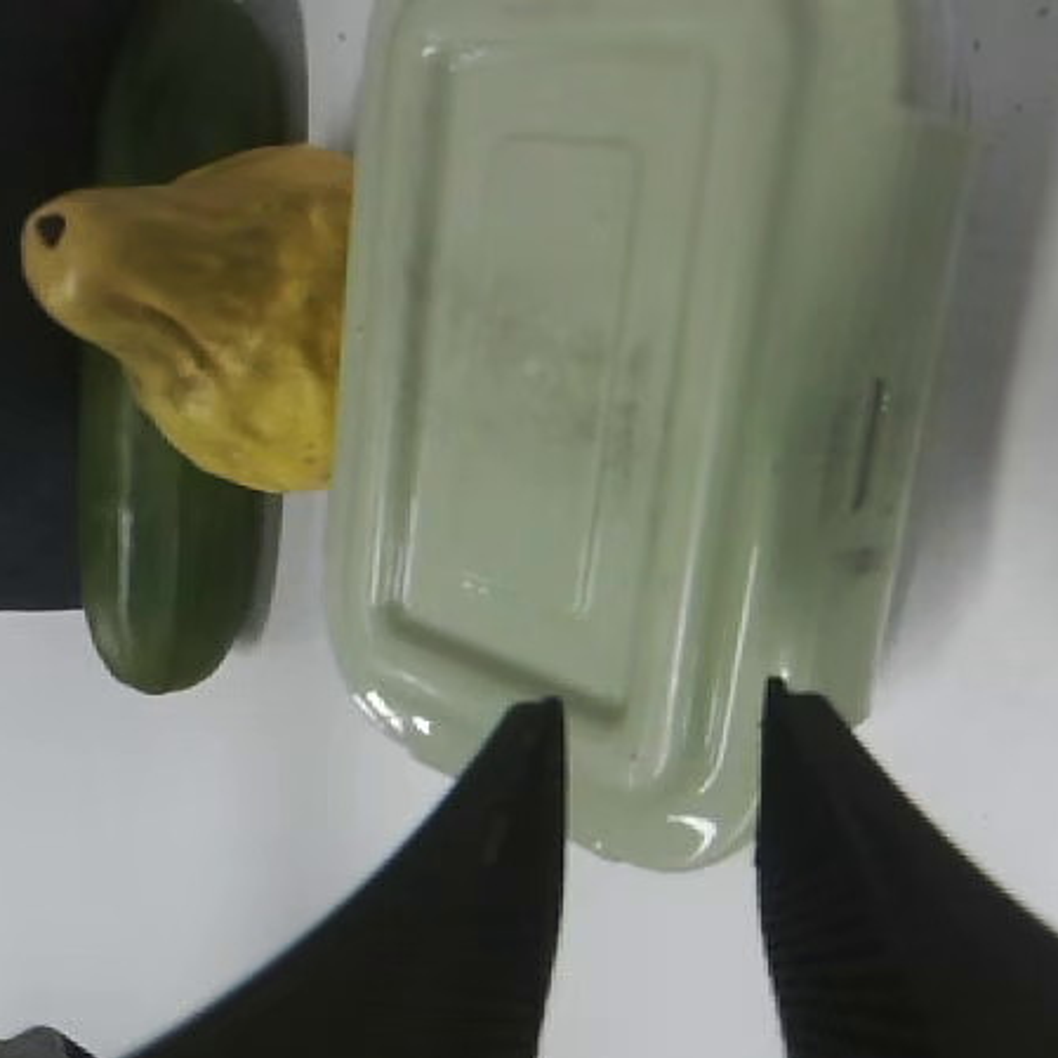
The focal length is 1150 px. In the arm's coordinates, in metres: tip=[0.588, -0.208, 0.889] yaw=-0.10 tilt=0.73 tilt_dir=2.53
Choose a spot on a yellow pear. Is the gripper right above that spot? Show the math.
Yellow pear: pixel (208, 276)
Going straight down, the gripper lands at: (1006, 624)
Offset right in the picture ≈ -0.137 m
Offset up in the picture ≈ 0.064 m
Picture right, in the arm's axes = (cos(yaw), sin(yaw)) = (cos(-0.10), sin(-0.10)) = (0.995, -0.100)
Picture up, in the arm's axes = (-sin(yaw), cos(yaw)) = (0.100, 0.995)
Move = offset right × picture right + offset up × picture up = -0.137 × (0.995, -0.100) + 0.064 × (0.100, 0.995) = (-0.130, 0.077) m
Target = tip + move = (0.588, -0.208) + (-0.130, 0.077) = (0.458, -0.131) m
Length of the move = √((-0.130)² + 0.077²) = 0.151 m
Lined up (within 0.02 m)? 0.151 ≥ 0.02, so no
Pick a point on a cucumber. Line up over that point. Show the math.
Cucumber: pixel (173, 536)
Going straight down, the gripper lands at: (1006, 624)
Offset right in the picture ≈ -0.200 m
Offset up in the picture ≈ 0.007 m
Picture right, in the arm's axes = (cos(yaw), sin(yaw)) = (cos(-0.10), sin(-0.10)) = (0.995, -0.100)
Picture up, in the arm's axes = (-sin(yaw), cos(yaw)) = (0.100, 0.995)
Move = offset right × picture right + offset up × picture up = -0.200 × (0.995, -0.100) + 0.007 × (0.100, 0.995) = (-0.198, 0.027) m
Target = tip + move = (0.588, -0.208) + (-0.198, 0.027) = (0.390, -0.181) m
Length of the move = √((-0.198)² + 0.027²) = 0.200 m
Lined up before the move (within 0.02 m)? 0.200 ≥ 0.02, so no
